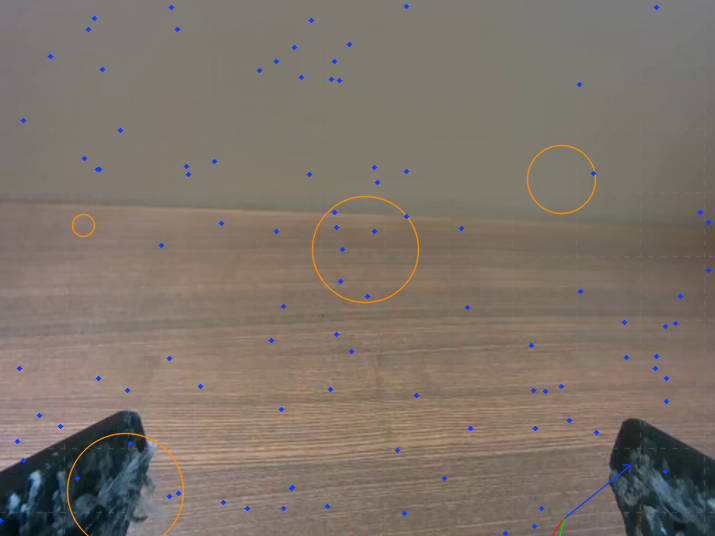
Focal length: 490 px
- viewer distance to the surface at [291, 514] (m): 0.264
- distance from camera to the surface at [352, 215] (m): 0.620
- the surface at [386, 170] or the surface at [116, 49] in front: surface at [116, 49]
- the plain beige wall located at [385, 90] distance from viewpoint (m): 0.570
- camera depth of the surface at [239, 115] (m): 0.567
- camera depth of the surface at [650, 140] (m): 0.635
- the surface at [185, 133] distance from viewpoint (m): 0.570
